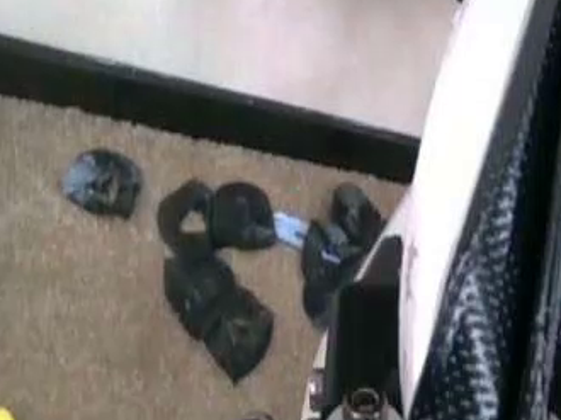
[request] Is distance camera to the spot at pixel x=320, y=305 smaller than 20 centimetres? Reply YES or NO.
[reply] NO
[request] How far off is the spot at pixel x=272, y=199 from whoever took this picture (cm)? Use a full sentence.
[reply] The spot at pixel x=272, y=199 sits 56.5 centimetres from the camera.
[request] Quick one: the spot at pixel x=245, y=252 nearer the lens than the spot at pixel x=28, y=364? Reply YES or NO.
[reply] NO
